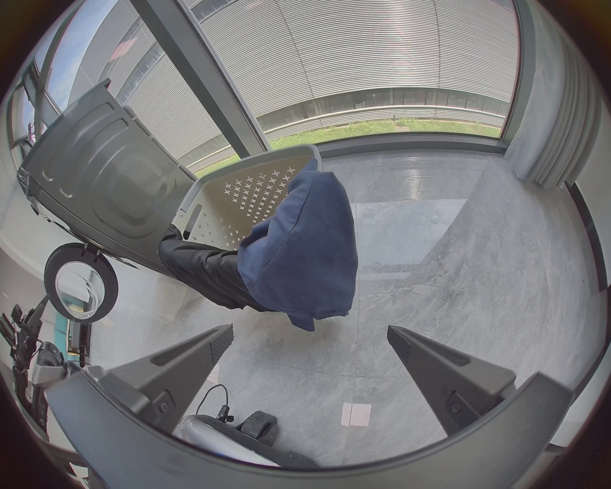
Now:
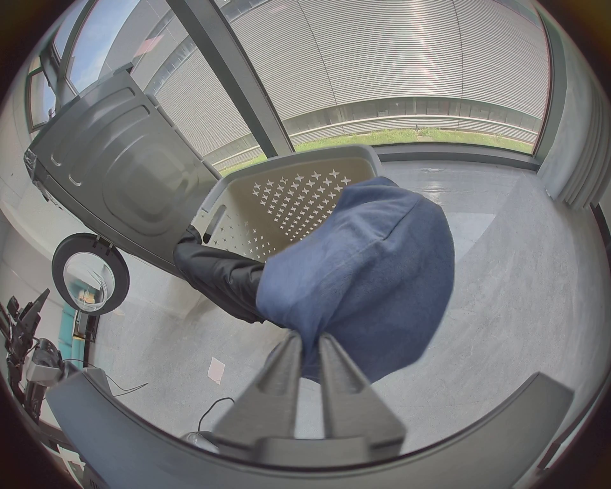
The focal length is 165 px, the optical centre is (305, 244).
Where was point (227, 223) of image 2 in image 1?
[204, 220]
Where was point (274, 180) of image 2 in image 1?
[241, 179]
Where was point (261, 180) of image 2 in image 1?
[230, 180]
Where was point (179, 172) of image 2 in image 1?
[158, 177]
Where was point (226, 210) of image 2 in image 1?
[202, 209]
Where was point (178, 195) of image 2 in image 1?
[158, 199]
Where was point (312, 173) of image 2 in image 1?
[273, 172]
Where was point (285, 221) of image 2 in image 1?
[257, 215]
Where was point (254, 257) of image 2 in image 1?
[230, 249]
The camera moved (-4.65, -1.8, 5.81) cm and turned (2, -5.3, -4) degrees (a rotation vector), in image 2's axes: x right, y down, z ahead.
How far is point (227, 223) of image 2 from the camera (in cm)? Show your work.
Same point in image 1: (204, 220)
Lens distortion: too large to triangulate
Estimated depth ≈ 41.0 cm
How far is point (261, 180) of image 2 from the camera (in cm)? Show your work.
Same point in image 1: (230, 180)
Lens distortion: too large to triangulate
Estimated depth ≈ 38.5 cm
